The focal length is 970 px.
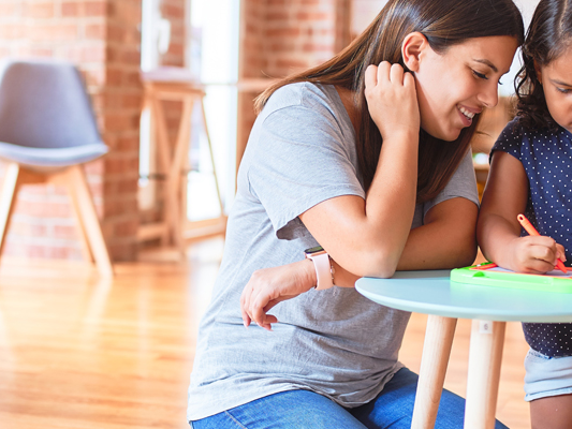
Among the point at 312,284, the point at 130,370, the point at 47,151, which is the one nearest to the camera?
the point at 312,284

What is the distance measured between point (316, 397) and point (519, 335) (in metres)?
1.82

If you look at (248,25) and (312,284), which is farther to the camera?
(248,25)

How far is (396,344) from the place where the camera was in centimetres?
119

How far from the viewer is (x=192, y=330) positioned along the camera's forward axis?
8.72 feet

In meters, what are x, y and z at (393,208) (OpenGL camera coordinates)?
(0.11, 0.01, -1.00)

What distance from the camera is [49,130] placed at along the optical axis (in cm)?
375

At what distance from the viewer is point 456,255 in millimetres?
1123

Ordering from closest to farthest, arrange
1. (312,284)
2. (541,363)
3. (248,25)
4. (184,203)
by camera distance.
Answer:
(312,284)
(541,363)
(184,203)
(248,25)

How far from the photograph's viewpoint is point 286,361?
1085mm

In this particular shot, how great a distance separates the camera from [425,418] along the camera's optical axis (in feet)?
3.22

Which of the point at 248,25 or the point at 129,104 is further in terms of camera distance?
the point at 248,25

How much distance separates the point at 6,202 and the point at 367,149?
102 inches

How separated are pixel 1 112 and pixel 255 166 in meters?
2.76

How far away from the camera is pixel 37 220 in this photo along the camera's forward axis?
4035 mm

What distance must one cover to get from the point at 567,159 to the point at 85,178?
2565 millimetres

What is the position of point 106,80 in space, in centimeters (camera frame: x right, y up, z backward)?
(-71, 53, -390)

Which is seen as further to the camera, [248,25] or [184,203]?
[248,25]

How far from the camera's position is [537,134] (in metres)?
1.34

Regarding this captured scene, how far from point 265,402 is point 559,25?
591mm

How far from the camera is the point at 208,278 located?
11.9 feet

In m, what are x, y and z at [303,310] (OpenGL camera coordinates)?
(0.02, -0.11, -1.10)

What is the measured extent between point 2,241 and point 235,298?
256 cm
